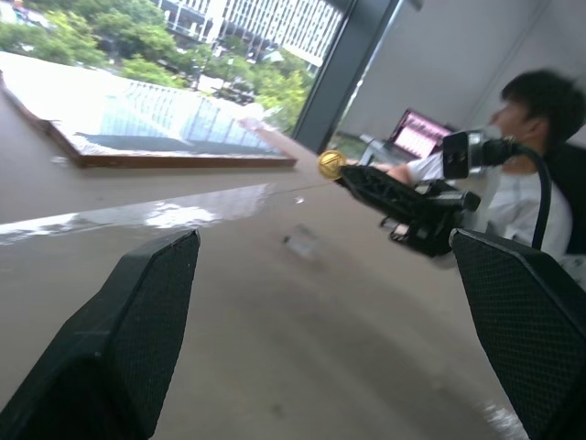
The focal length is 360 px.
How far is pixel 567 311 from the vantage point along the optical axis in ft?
0.199

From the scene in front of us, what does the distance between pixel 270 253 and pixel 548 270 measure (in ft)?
1.022

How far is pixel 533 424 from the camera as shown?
6.6 cm

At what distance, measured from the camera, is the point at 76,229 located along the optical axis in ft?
0.891

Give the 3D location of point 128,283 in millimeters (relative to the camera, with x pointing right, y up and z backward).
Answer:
(-30, -11, -66)

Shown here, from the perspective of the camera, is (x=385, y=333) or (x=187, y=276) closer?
(x=187, y=276)

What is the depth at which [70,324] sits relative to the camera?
0.197ft

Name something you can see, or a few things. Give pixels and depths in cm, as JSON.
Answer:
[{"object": "person", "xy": [540, 120], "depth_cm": 93.1}]

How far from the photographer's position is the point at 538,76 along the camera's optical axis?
0.947 m

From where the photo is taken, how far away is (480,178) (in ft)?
0.862

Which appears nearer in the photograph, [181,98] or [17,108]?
[17,108]

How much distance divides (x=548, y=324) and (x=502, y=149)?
0.226 metres

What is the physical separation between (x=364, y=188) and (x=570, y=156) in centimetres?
91.4

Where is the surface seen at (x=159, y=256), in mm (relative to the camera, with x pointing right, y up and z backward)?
(-28, -7, -75)

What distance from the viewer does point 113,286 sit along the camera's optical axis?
0.066 meters

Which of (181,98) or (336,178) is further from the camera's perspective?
(181,98)

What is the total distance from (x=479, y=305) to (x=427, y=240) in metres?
0.204

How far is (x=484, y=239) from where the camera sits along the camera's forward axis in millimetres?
86
